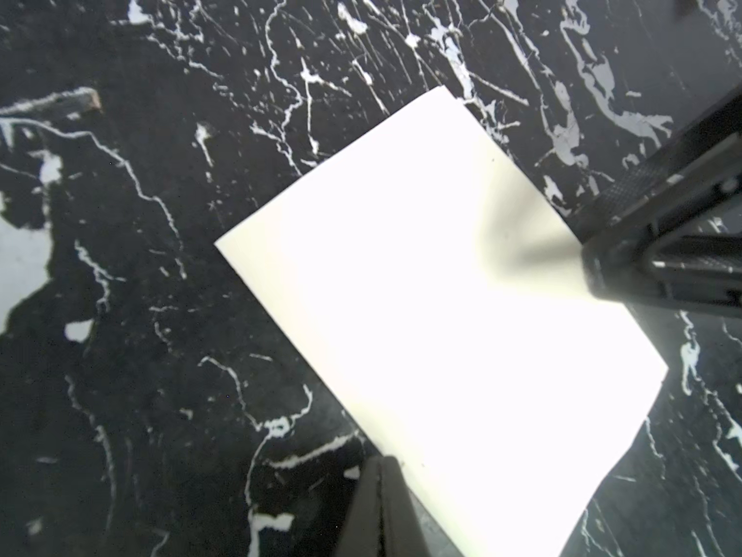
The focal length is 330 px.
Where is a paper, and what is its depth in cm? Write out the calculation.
Location: (407, 261)
Edges: (329, 159), (594, 490)
Apparent size = sqrt((594 - 329)**2 + (490 - 159)**2) = 424 px
True size ~ 14.3 cm
Distance = focal length * true size / apparent size = 330 * 14.3 / 424 = 11.1 cm
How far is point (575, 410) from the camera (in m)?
0.120
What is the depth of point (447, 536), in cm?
10.1
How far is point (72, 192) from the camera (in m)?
0.093
